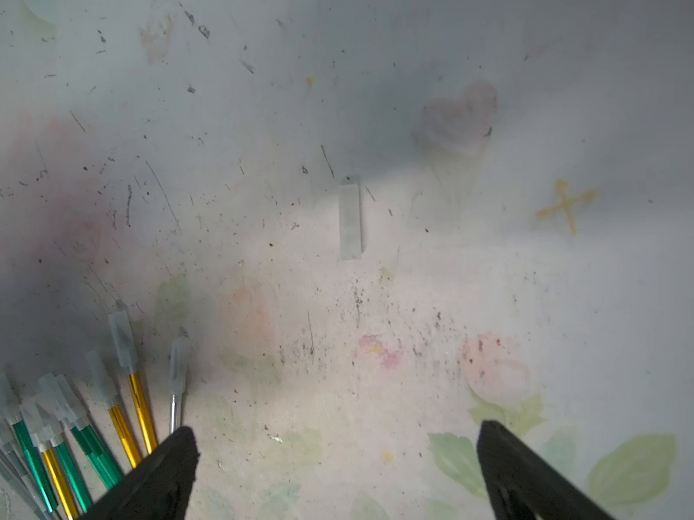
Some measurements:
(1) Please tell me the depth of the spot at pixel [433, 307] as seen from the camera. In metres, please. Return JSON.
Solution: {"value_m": 0.180}
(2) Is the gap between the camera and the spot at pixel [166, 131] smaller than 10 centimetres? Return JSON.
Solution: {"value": false}
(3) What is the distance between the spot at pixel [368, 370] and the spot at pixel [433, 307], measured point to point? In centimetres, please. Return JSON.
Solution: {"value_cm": 5.8}
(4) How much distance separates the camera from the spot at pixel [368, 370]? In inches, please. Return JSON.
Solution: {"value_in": 7.6}
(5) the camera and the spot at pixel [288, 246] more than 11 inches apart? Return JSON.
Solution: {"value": false}
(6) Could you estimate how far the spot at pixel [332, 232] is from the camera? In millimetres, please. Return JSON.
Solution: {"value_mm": 185}
